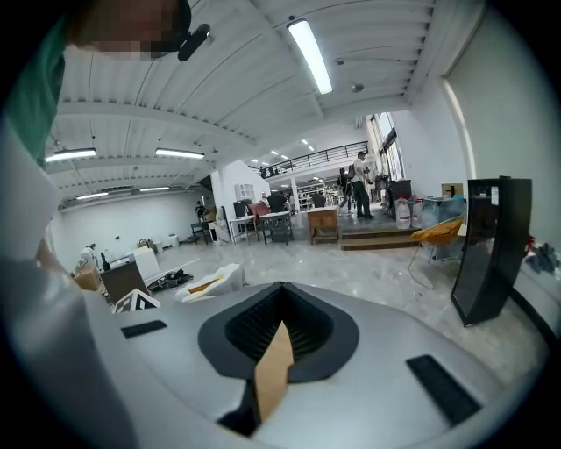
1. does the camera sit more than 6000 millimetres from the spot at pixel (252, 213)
no
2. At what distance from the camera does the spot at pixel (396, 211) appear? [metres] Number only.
2.343
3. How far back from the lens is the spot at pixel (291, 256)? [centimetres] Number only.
262.3
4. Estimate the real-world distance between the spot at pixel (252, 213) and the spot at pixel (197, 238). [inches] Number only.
142.4
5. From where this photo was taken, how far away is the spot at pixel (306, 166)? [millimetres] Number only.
6351
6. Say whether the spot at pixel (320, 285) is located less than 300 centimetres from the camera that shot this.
yes
